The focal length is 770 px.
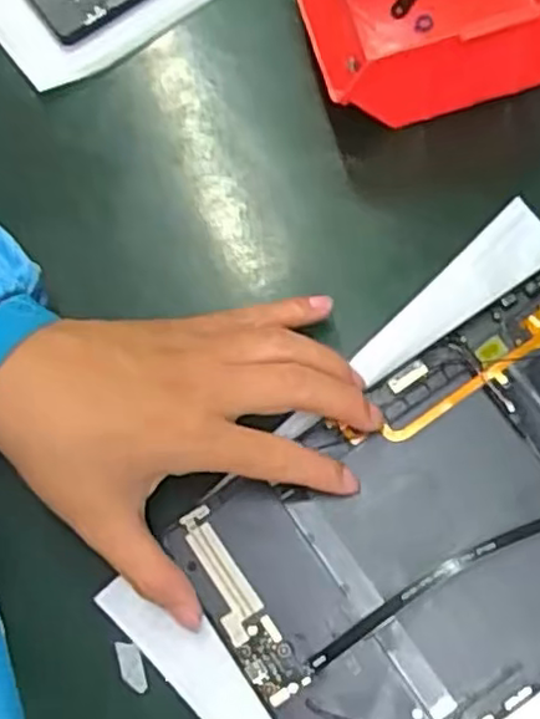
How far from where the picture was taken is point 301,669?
0.33 m

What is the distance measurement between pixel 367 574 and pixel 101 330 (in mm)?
162

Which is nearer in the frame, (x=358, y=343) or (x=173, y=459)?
(x=173, y=459)

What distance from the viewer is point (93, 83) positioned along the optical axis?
0.45 meters

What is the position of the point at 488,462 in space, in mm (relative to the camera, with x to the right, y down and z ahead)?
(104, 50, 358)

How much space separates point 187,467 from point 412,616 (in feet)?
0.40

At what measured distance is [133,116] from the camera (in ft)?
1.45

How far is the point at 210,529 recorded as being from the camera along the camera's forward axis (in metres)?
0.36

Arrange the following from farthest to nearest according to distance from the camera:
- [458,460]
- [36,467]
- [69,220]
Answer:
1. [69,220]
2. [458,460]
3. [36,467]

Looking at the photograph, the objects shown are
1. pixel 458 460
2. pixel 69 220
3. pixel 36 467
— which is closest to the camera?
pixel 36 467

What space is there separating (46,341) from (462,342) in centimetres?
19.2

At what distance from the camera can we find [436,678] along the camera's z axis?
1.073ft

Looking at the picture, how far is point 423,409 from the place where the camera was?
371mm

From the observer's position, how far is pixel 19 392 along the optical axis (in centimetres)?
32.3

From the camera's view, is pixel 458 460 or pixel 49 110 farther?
pixel 49 110

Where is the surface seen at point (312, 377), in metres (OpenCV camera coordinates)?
(0.020, 0.009, 0.343)

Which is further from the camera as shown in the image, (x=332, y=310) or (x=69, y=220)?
(x=69, y=220)

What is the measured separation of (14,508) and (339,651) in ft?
0.54

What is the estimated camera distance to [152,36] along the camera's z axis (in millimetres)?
457

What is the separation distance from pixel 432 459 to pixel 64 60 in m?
0.30

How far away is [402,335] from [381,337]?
0.034 ft

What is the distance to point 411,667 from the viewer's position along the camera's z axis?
1.083 feet

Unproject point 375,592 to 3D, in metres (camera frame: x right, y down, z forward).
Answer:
(0.048, 0.107, 0.339)
